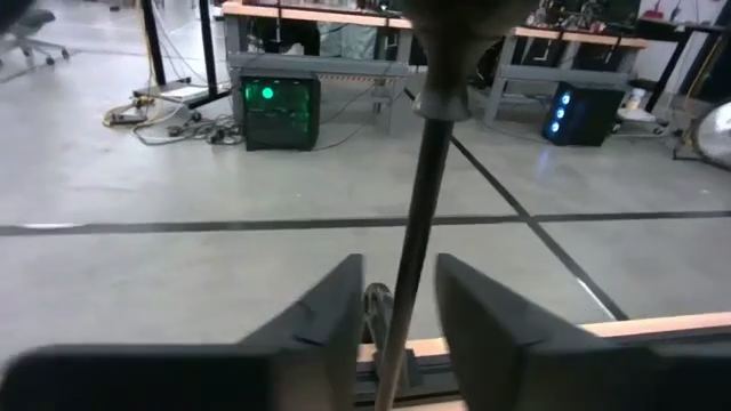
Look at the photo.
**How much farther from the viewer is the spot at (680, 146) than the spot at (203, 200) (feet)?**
approx. 4.1 ft

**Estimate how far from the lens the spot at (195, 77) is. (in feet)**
approx. 10.8 ft

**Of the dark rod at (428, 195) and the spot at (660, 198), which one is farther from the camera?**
the spot at (660, 198)

